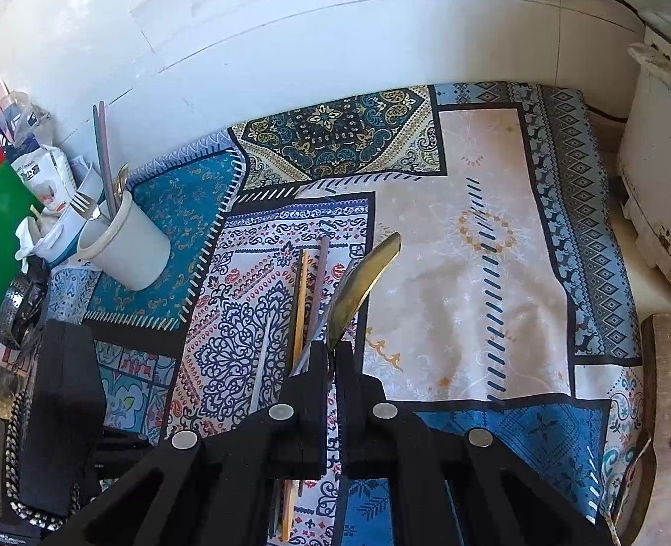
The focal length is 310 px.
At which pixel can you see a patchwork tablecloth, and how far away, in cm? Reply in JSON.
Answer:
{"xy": [483, 256], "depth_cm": 23.1}

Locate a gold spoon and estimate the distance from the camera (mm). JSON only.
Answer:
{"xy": [366, 275], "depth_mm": 119}

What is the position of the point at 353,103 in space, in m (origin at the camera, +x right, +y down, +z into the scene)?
(0.021, -0.183, 0.294)

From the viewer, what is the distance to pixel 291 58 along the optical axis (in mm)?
264

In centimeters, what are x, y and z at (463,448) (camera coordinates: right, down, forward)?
(3.3, 4.4, 6.3)

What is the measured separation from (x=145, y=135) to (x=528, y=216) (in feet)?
1.641

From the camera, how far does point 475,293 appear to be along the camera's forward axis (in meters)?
0.219

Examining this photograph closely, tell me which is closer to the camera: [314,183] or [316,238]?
[316,238]

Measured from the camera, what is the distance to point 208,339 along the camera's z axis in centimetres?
26.0

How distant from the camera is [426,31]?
218 mm

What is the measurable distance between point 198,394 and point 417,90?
1.194ft

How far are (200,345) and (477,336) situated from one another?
9.32 inches

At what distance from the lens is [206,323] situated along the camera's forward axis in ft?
0.886

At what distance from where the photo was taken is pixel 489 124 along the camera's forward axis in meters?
0.268

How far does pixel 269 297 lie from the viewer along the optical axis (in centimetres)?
26.7

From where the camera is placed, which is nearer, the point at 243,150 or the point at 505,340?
the point at 505,340

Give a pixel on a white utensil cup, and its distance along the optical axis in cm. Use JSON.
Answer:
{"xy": [128, 246], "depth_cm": 27.2}

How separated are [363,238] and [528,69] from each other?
263 mm

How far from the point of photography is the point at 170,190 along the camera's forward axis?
0.416 m

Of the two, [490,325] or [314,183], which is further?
[314,183]
